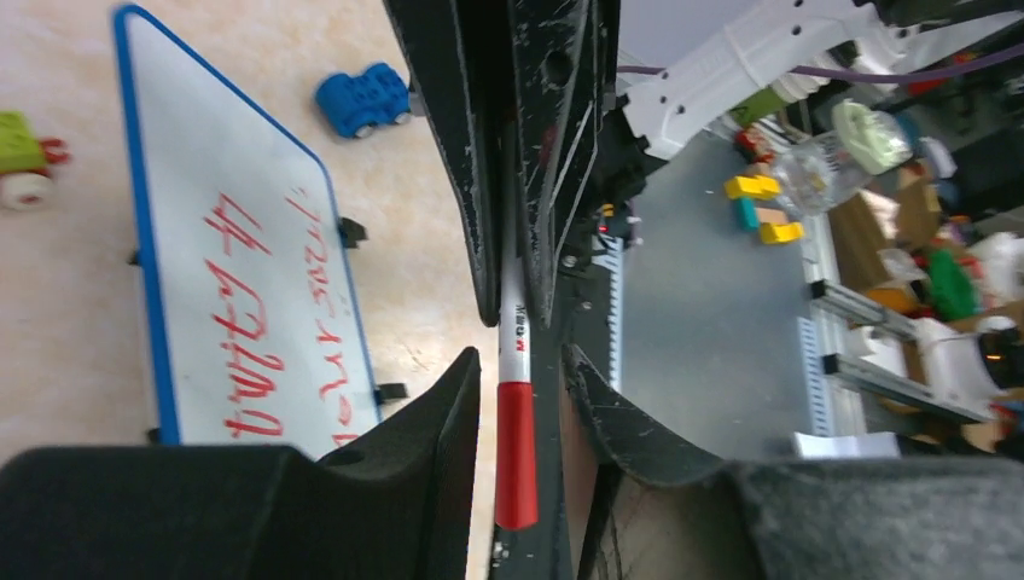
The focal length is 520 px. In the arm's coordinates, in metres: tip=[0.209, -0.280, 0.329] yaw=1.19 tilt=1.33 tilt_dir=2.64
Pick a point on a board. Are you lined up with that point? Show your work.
Board: pixel (261, 359)
Spot straight below the gripper: (499, 370)
Gap right in the image ≈ -0.071 m
Gap up in the image ≈ 0.040 m
Image right, in the arm's axes = (cos(yaw), sin(yaw)) = (cos(1.19), sin(1.19)) = (0.372, 0.928)
Image up, in the arm's axes = (-sin(yaw), cos(yaw)) = (-0.928, 0.372)
Move = gap right × image right + gap up × image up = -0.071 × (0.372, 0.928) + 0.040 × (-0.928, 0.372) = (-0.064, -0.051) m
Target = tip + move = (0.209, -0.280) + (-0.064, -0.051) = (0.145, -0.331) m
Distance to move = √((-0.064)² + (-0.051)²) = 0.082 m
Lined up (within 0.02 m)? 0.082 ≥ 0.02, so no
